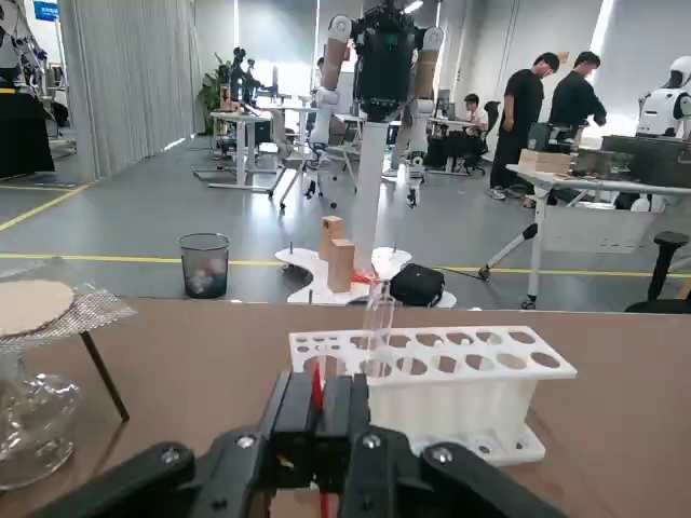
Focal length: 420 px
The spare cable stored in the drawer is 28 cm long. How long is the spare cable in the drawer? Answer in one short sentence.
The spare cable in the drawer is 28 cm long.
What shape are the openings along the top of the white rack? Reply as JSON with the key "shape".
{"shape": "round"}
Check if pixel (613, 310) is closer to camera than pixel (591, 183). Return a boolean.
false
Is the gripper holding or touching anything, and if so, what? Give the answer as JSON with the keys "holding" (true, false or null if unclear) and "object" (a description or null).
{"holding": true, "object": "a thin red item between the jaws"}
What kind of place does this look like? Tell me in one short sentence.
It looks like a robotics lab or workshop with desks, robots and people in the background.
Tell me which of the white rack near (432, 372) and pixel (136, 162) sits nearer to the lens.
white rack near (432, 372)
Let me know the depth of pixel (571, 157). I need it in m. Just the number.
2.25
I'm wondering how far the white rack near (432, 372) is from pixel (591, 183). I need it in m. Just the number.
2.12
